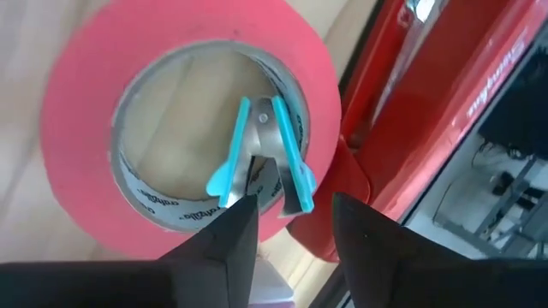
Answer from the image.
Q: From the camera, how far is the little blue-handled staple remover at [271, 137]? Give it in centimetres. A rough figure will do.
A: about 11 cm
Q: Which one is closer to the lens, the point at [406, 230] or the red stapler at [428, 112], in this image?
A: the point at [406, 230]
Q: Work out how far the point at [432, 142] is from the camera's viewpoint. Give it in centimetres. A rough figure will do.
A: about 12 cm
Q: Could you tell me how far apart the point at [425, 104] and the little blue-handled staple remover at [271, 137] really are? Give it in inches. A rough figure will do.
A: about 3 in
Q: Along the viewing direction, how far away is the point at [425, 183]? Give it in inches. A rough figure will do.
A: about 5 in
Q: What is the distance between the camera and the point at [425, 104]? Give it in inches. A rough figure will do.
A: about 5 in
